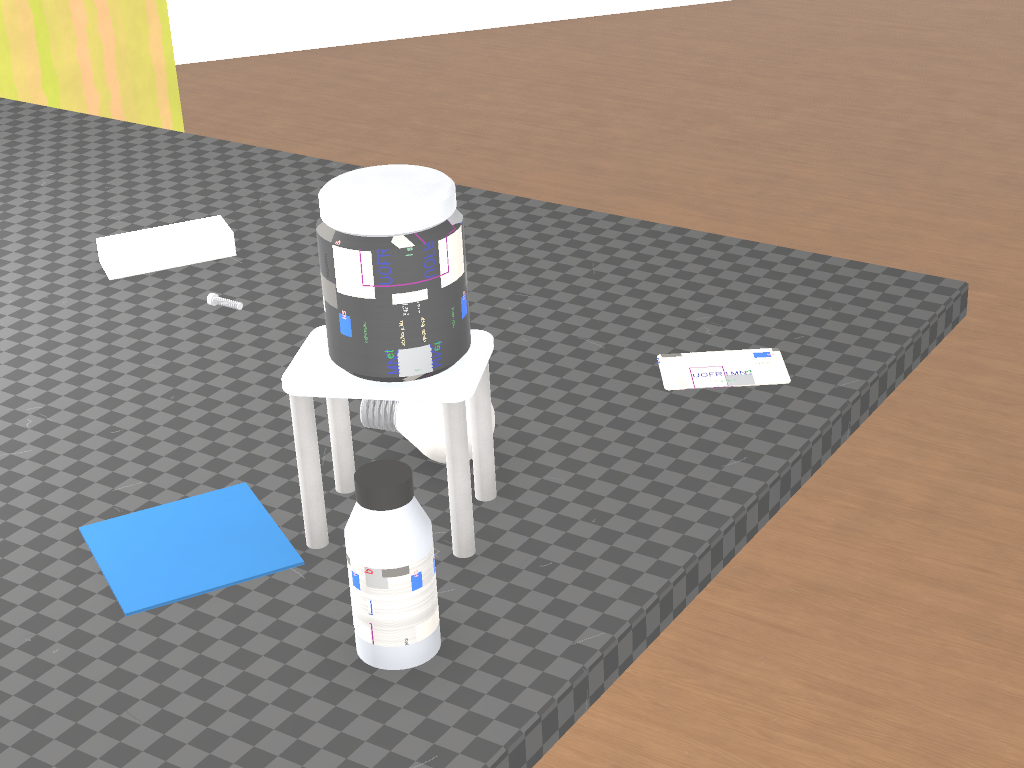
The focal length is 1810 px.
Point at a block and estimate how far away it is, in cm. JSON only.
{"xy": [165, 247], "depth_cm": 144.4}
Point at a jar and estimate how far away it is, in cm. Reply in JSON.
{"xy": [393, 272], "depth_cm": 97.3}
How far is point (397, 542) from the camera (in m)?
0.920
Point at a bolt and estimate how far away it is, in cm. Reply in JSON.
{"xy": [223, 301], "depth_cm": 137.5}
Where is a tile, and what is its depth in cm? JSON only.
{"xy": [188, 548], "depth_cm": 106.7}
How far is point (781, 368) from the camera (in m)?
1.242
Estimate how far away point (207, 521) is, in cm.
109.4
